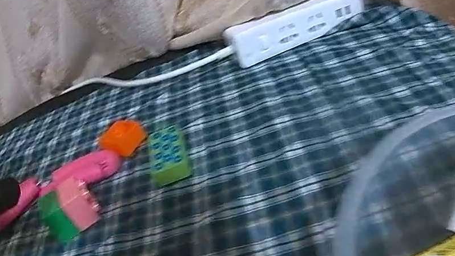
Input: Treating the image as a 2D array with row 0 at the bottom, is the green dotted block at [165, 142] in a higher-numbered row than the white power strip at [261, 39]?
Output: No
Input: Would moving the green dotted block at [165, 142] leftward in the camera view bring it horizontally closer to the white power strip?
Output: No
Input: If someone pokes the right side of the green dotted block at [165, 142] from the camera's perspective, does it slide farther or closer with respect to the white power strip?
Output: Farther
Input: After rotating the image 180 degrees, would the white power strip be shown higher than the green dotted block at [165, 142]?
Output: No
